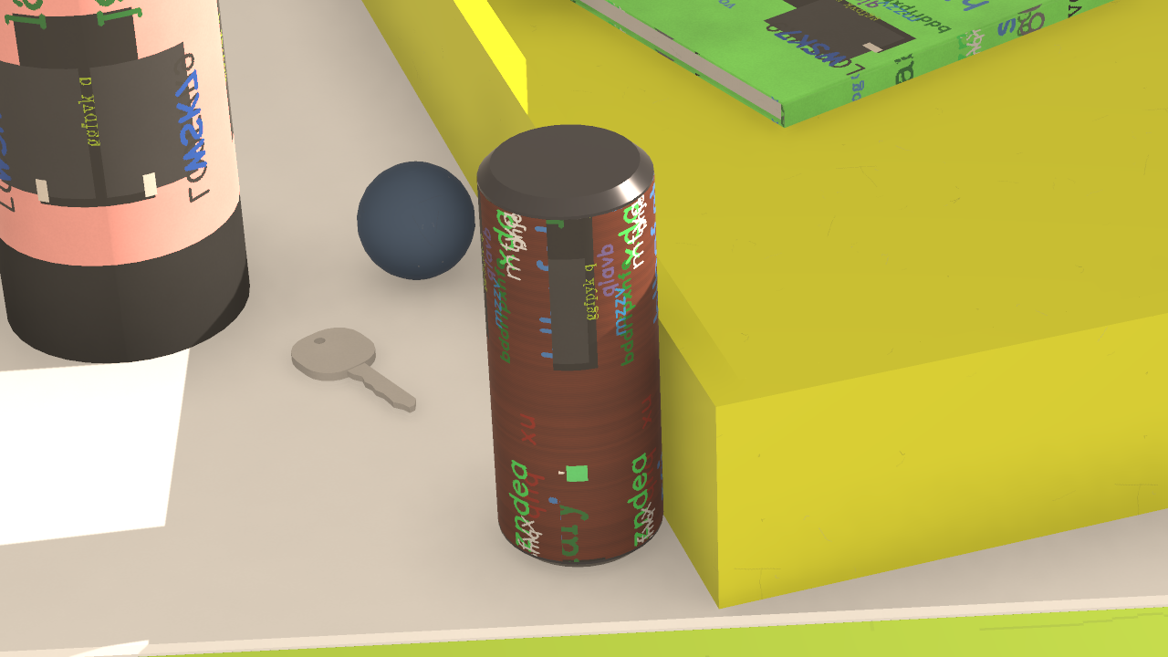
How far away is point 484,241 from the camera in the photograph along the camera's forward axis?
0.923 m

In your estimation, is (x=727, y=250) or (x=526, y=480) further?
(x=727, y=250)

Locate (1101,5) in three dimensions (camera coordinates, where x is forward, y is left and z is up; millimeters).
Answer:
(1282, -215, 134)

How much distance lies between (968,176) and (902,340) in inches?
4.67

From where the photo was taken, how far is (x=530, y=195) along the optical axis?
2.959 ft

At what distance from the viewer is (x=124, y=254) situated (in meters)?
1.059

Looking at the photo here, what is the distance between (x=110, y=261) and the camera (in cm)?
106.0

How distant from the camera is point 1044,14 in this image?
4.147 feet

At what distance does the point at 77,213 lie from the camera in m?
1.049

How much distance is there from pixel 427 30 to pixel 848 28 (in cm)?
17.5

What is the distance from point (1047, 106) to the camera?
1210 millimetres

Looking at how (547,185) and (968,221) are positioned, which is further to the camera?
(968,221)

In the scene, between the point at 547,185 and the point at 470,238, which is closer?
the point at 547,185

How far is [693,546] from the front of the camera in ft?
3.165

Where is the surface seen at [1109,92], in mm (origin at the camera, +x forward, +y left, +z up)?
(1218, -207, 93)

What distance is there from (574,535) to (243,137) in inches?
12.69

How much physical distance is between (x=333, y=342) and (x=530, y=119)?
10.5 cm
